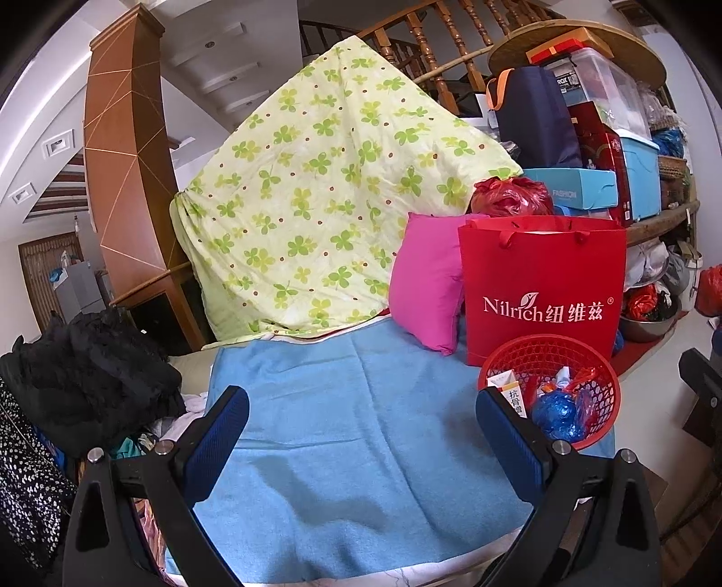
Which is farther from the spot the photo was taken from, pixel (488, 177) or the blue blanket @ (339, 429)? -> pixel (488, 177)
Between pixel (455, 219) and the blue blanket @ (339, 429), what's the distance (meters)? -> 0.588 meters
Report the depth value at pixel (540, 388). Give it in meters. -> 0.372 meters
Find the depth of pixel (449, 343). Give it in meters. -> 0.701 meters
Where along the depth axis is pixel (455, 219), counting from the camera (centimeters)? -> 67.4 centimeters
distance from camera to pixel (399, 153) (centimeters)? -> 84.2 centimeters
